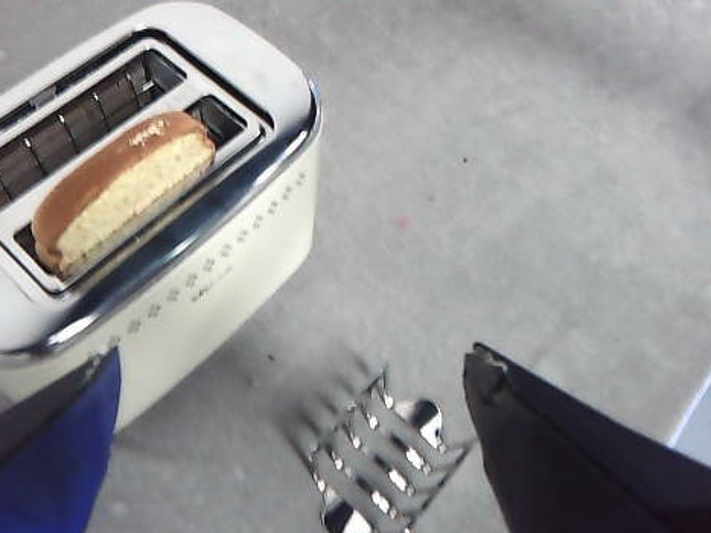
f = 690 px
To reach the toaster near 255,92, the hand has to go left.
To center on the rack near 382,474, the arm must translate right.
To be level with the toaster near 255,92, the gripper must still advance 0.306 m.
In the gripper's own frame, the toaster near 255,92's up/down displacement from the approach line is 0.003 m up.
Counting only the direction the gripper points, the rack near 382,474 is ahead of the jaw tips by 0.275 m.
